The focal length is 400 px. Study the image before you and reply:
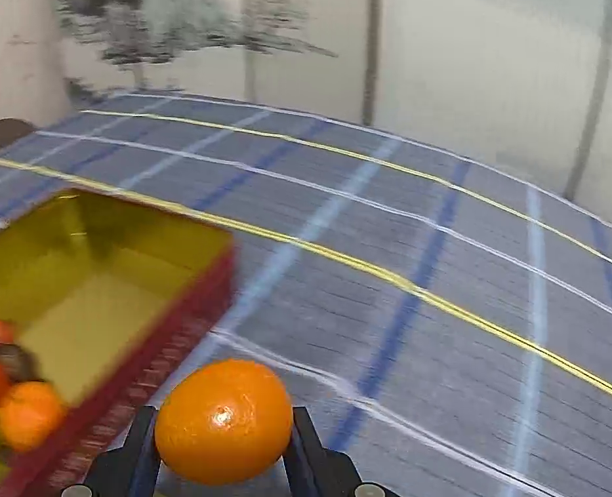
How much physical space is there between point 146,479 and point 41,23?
6.584ft

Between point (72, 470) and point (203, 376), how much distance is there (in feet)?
0.360

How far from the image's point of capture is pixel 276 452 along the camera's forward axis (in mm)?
94

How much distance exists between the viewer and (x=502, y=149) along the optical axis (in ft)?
2.608

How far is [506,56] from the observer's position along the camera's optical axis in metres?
0.685

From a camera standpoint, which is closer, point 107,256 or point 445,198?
point 107,256

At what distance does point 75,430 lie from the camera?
138 millimetres

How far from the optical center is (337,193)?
403 mm

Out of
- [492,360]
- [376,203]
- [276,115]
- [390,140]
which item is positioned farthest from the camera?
[276,115]

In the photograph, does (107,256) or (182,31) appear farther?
(182,31)

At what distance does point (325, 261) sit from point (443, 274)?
9.7 cm

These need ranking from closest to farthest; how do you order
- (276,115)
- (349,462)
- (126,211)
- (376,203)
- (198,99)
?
1. (349,462)
2. (126,211)
3. (376,203)
4. (276,115)
5. (198,99)

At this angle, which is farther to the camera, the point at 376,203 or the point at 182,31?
the point at 182,31

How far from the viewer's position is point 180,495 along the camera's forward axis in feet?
0.501

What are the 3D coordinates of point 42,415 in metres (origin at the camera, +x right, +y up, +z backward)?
(-0.123, -0.077, -0.148)

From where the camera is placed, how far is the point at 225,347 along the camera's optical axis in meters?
0.235

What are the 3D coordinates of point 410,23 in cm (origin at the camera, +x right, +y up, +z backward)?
(24.2, 47.6, -74.2)

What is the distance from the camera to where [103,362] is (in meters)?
0.214

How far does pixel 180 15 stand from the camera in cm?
115.0

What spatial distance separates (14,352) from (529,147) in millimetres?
919

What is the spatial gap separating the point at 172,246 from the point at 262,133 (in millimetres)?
303

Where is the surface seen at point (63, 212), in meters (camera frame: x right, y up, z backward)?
(-0.199, 0.037, -0.294)

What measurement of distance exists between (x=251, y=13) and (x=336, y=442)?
119.5cm
